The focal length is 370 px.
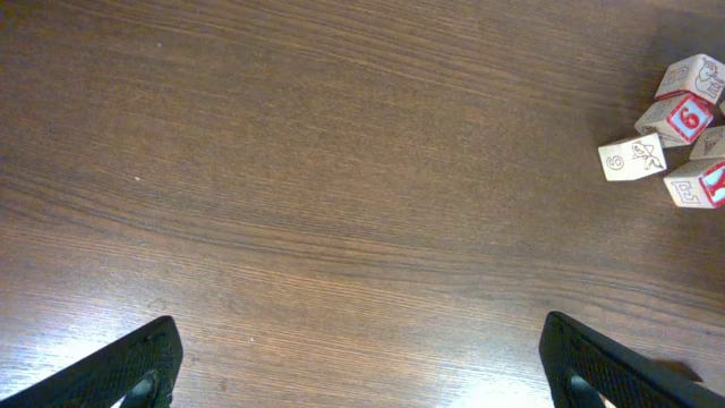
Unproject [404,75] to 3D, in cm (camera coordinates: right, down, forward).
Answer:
(3.4, -10.8, 30.7)

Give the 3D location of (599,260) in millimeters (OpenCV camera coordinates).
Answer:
(207, 48, 320)

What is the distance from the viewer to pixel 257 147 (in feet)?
0.983

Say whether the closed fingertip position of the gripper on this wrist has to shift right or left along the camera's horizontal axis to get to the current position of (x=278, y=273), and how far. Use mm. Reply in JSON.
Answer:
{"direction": "left", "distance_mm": 69}

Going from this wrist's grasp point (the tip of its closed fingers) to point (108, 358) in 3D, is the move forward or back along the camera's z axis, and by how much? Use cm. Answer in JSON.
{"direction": "back", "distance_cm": 2.5}

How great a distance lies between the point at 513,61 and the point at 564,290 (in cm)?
20.3

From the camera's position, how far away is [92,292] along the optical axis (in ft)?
0.961

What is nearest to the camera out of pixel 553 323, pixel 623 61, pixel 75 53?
pixel 553 323

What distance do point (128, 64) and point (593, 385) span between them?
1.162ft

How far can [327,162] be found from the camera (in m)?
0.304

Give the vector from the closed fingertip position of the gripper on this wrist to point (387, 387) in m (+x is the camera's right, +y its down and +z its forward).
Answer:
(0.022, 0.120, 0.215)

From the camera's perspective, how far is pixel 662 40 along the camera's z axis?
320 millimetres

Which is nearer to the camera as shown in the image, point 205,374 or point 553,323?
point 553,323

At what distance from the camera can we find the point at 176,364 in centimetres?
9.4

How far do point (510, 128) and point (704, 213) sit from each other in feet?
0.638

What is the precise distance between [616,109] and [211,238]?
363 mm

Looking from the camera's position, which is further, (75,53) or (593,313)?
(593,313)

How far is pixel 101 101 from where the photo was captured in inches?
11.47

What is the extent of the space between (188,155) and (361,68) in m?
0.158

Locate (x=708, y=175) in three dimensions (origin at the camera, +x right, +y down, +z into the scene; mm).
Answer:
(277, -24, 292)

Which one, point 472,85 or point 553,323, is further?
point 472,85

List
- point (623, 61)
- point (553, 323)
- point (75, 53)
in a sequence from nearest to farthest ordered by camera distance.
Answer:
point (553, 323) < point (75, 53) < point (623, 61)

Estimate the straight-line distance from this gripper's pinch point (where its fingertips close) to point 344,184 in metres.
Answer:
0.216

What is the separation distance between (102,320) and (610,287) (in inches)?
16.90

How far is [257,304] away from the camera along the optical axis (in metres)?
0.302

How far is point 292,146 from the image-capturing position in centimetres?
30.2

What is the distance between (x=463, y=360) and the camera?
313mm
